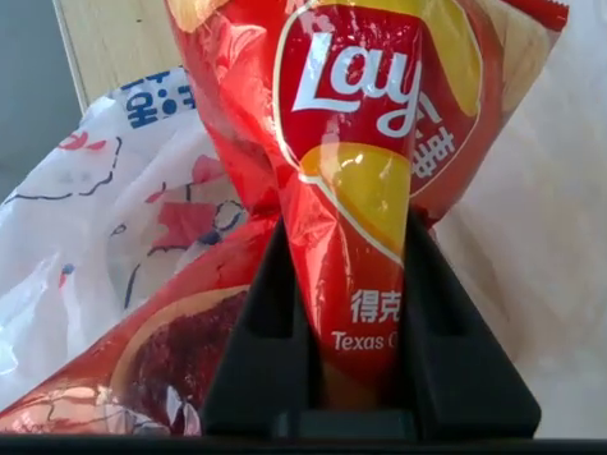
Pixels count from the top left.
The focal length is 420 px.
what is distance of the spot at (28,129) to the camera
It's roughly 54.3 in from the lens.
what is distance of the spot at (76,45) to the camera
It's roughly 12.1 in from the lens.
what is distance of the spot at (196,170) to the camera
It's roughly 9.0 in from the lens.
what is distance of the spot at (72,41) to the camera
It's roughly 12.3 in from the lens.
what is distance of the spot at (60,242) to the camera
It's roughly 7.2 in from the lens.
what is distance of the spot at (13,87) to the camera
It's roughly 57.2 in from the lens.
